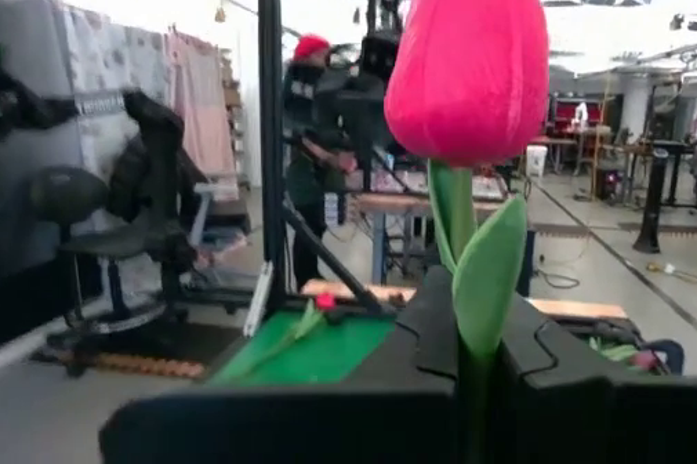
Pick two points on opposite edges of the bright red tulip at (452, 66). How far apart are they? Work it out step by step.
Actual span ≈ 3.0 cm
Edge pixels: (395, 66), (547, 66)
Span in the image = 547 − 395 = 152 px
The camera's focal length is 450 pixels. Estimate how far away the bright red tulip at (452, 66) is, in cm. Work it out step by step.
Distance = focal length × actual span / span in the image = 450 × 3.0 / 152 = 8.9 cm
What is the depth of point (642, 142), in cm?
543.4
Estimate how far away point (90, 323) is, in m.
2.401
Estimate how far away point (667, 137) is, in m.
5.422
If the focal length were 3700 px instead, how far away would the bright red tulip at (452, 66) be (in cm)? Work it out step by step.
Distance = focal length × actual span / span in the image = 3700 × 3.0 / 152 = 73.0 cm
